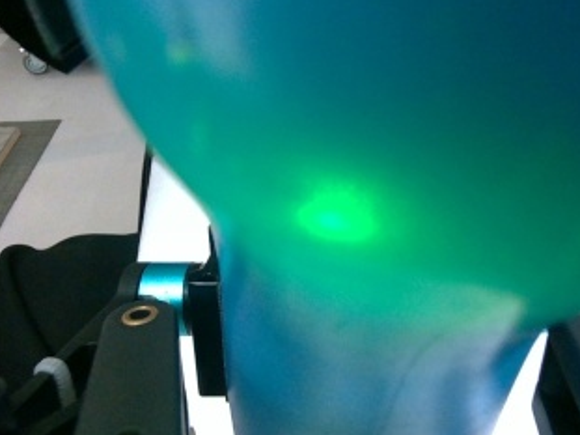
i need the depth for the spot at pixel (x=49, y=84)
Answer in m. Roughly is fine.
1.78
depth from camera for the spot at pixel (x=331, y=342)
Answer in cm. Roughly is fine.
6
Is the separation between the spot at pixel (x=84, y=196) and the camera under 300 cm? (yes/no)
yes
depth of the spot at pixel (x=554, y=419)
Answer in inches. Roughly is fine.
3
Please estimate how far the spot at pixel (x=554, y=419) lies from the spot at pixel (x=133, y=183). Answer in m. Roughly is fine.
1.36
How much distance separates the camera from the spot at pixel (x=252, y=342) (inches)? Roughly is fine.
3
